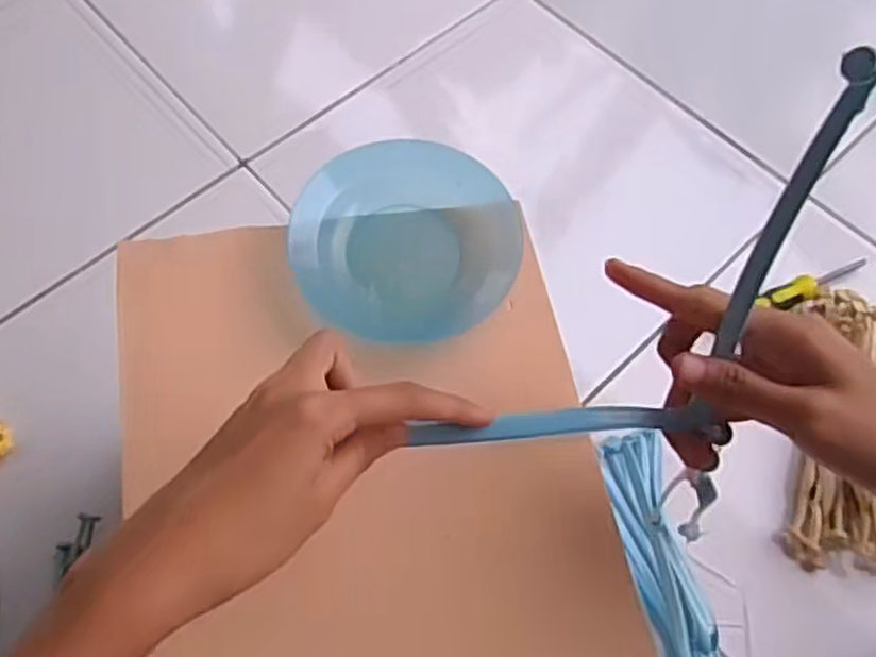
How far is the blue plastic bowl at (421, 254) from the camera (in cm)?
45.5
